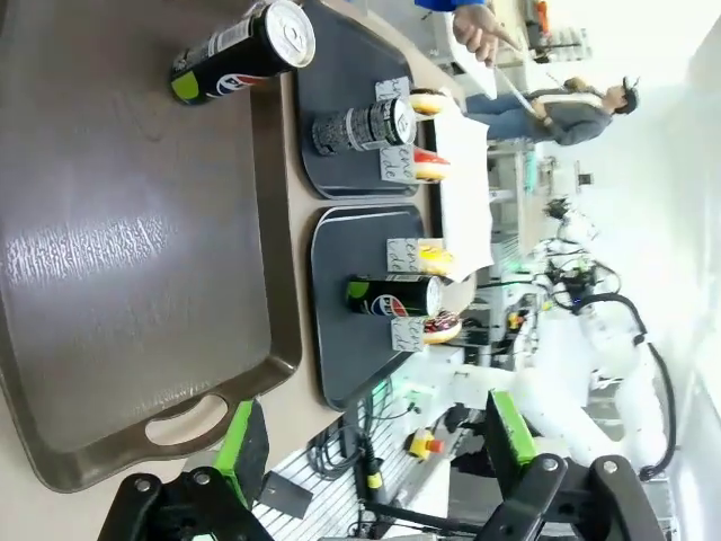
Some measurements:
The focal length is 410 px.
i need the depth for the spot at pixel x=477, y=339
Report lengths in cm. Close to 287.6 cm.
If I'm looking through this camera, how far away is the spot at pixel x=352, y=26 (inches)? Approximately 20.7 in.
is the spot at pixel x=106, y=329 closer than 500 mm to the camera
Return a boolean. True
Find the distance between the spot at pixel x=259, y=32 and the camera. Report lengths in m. Approximately 0.224 m.
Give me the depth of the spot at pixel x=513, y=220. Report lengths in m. Around 3.009 m.
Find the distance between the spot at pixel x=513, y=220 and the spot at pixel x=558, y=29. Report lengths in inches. It comes to 123.9 in.
